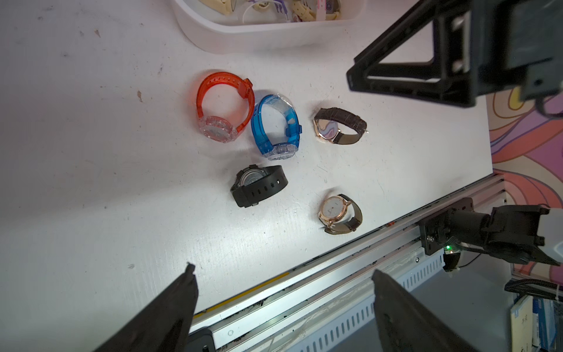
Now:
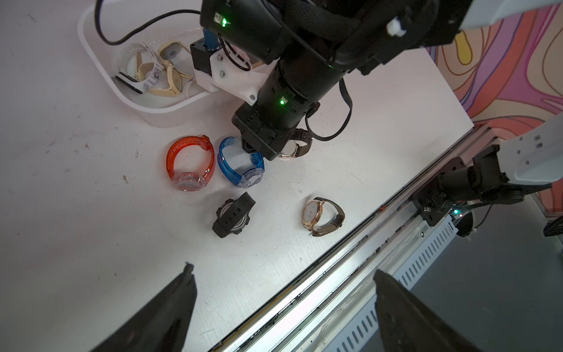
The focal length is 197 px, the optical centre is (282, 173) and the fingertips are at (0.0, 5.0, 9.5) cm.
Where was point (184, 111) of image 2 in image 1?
[234, 38]
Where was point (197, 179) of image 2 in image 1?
[230, 130]
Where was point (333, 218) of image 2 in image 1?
[347, 220]
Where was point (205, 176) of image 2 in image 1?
[239, 131]
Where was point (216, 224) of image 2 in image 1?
[239, 191]
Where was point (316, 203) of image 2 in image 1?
[341, 201]
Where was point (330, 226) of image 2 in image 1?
[344, 227]
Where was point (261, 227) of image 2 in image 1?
[277, 205]
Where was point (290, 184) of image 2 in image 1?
[318, 169]
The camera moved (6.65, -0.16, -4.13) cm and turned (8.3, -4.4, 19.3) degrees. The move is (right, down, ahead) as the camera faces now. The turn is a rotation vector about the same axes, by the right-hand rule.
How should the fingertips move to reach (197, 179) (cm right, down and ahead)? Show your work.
Same point in image 1: (230, 130)
Lens distortion: small
Corrected for the turn = (230, 130) rotated by (-8.3, 4.4, -19.3) degrees = (240, 176)
Shift in x = 240 - 197 = 43 px
Pixels from centre = 240 - 282 = -42 px
Depth = (focal length · move right - pixels from centre · move ahead) / shift = (197 · 6.65 - (-42) · (-4.13)) / 43 = (1310.05 - 173.46) / 43 = 1136.59 / 43 = 26.4 cm
Right of the camera = (x - centre x) · depth / focal length = (197 - 282) · 26.4 / 197 = -11.4 cm
Down from the camera = (y - centre y) · depth / focal length = (179 - 173) · 26.4 / 197 = 0.8 cm
Offset = (right, down, depth) - fingertips = (-11.4, 0.8, 26.4) - (0.0, 5.0, 9.5) = (-11.4, -4.2, 16.9) cm
Between the fingers? no
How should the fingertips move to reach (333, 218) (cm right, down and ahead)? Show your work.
Same point in image 1: (347, 220)
Lens distortion: small
Corrected for the turn = (347, 220) rotated by (-8.3, 4.4, -19.3) degrees = (385, 224)
Shift in x = 385 - 333 = 52 px
Pixels from centre = 385 - 282 = 103 px
Depth = (focal length · move right - pixels from centre · move ahead) / shift = (197 · 6.65 - 103 · (-4.13)) / 52 = (1310.05 - (-425.39)) / 52 = 1735.44 / 52 = 33.4 cm
Right of the camera ≈ 8.7 cm
Down from the camera ≈ 7.3 cm
Offset = (right, down, depth) - fingertips = (8.7, 7.3, 33.4) - (0.0, 5.0, 9.5) = (8.7, 2.3, 23.9) cm
Between the fingers? no
